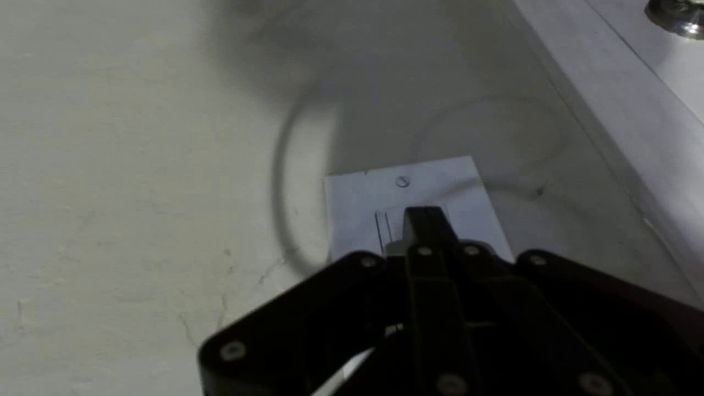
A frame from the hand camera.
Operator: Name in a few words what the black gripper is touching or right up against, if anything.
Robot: The light switch, it appears
Operator: Tell me how far into the scene the switch near (355, 205) sits, measured from the camera. Answer in m. Answer in a sentence.
Robot: In camera coordinates, the switch near (355, 205) has a depth of 0.200 m.
Operator: does the camera sit more than 0.5 m from the pale wall near (138, 165)
Robot: no
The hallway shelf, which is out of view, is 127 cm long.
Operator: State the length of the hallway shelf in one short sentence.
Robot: The hallway shelf is 127 cm long.
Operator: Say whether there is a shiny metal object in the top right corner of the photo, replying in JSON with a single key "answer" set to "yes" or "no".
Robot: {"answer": "yes"}
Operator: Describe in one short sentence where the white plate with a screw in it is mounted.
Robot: The white plate is mounted on the pale wall.
Operator: Please tell me the depth of the point at (90, 367) as seen from the camera. Answer in m. Answer in a sentence.
Robot: In camera coordinates, the point at (90, 367) has a depth of 0.164 m.
